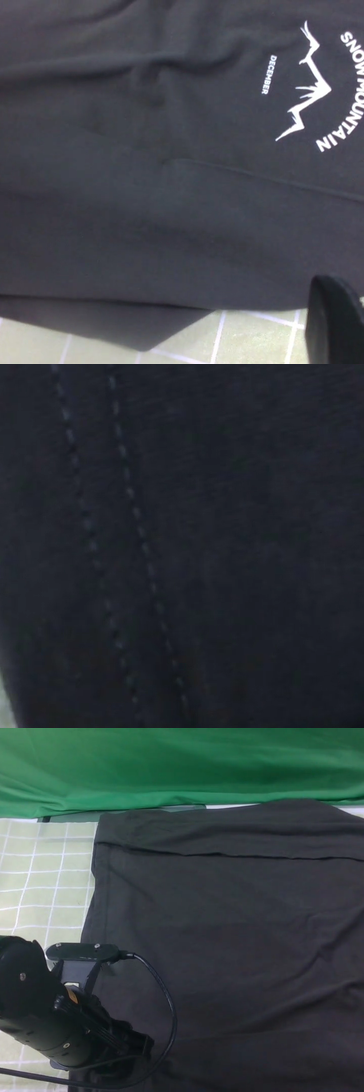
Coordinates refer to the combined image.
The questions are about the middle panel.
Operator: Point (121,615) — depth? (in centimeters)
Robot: About 10 centimeters.
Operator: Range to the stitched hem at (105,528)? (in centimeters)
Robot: About 10 centimeters.
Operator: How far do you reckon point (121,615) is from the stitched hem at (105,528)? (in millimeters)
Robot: About 11 millimeters.
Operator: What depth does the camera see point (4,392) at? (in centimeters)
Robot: About 10 centimeters.
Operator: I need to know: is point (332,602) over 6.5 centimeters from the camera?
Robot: Yes.
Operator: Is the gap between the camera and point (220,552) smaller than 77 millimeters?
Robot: No.
